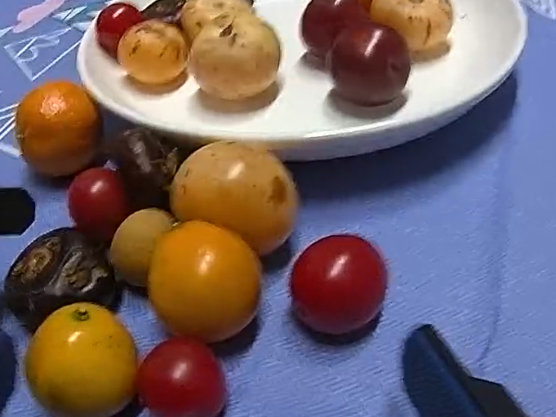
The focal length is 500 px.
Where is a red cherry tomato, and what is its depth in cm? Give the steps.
Location: (339, 275)
Edge pixels: (338, 234), (338, 334)
Size in the image = 334 - 234 = 100 px
Physical size ≈ 3.1 cm
Depth = focal length · physical size / size in the image = 500 · 3.1 / 100 = 15.5 cm
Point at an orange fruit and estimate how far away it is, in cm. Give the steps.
Location: (58, 120)
Edge pixels: (58, 81), (58, 176)
Size in the image = 176 - 81 = 95 px
Physical size ≈ 4.7 cm
Depth = focal length · physical size / size in the image = 500 · 4.7 / 95 = 24.7 cm
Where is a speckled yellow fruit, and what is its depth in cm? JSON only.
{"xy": [81, 359], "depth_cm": 13.6}
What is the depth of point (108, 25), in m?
0.28
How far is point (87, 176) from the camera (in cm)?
20.1
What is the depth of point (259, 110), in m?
0.25
